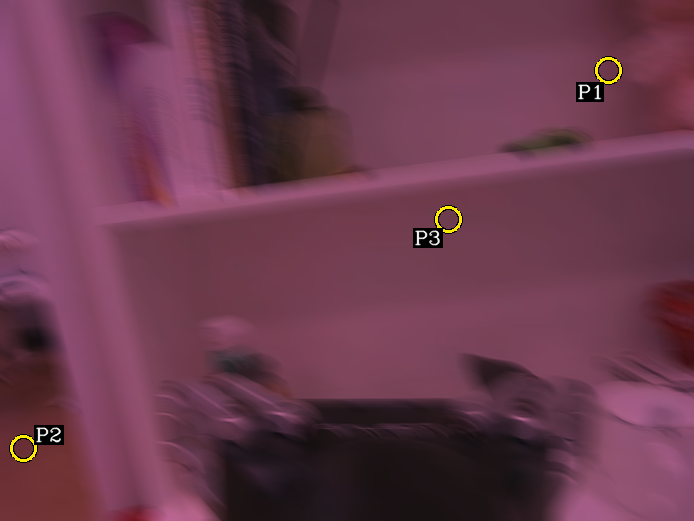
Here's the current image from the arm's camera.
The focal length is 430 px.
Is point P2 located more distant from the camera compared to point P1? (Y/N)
Y

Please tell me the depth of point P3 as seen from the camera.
about 0.674 m

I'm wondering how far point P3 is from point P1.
about 0.325 m

